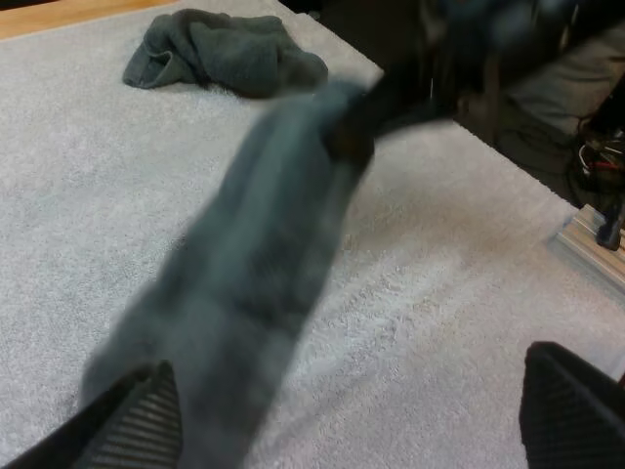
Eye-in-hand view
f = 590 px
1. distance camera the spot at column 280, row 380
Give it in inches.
Approximately 16.6 in.
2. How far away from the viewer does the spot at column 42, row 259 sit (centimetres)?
Depth: 43.6 cm.
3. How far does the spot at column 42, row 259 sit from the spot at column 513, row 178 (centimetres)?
I get 48.1 cm.
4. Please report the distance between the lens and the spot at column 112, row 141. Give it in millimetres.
It's roughly 537 mm from the lens.
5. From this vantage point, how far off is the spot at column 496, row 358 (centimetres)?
About 48.6 cm from the camera.
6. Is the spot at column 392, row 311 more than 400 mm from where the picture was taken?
yes
